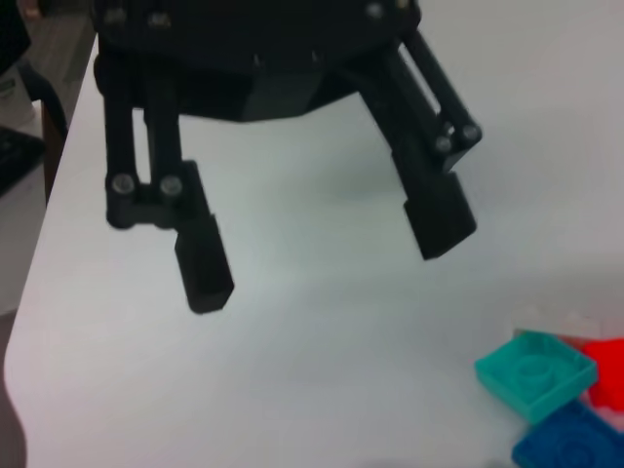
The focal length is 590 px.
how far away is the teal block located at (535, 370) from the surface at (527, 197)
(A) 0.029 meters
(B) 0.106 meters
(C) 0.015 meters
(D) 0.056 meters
B
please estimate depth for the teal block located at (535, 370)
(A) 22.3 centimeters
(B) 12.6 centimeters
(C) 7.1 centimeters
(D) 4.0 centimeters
A
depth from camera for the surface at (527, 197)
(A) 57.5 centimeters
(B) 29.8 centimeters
B
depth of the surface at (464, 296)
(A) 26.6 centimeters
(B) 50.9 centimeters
A
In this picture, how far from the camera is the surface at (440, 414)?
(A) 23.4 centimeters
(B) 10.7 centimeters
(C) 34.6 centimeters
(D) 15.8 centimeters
A
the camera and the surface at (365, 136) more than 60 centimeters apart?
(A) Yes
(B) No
B
